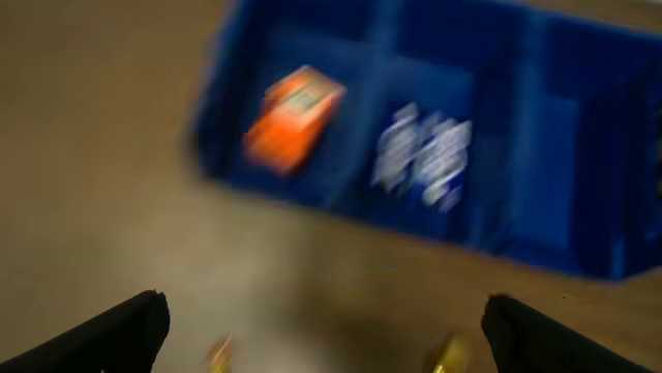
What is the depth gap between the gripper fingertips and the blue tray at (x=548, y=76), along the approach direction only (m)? Around 0.218 metres.
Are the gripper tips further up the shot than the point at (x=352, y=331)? Yes.
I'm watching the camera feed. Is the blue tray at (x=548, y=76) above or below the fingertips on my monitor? Above.
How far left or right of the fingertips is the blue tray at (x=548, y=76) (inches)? Right by 6.9 inches.
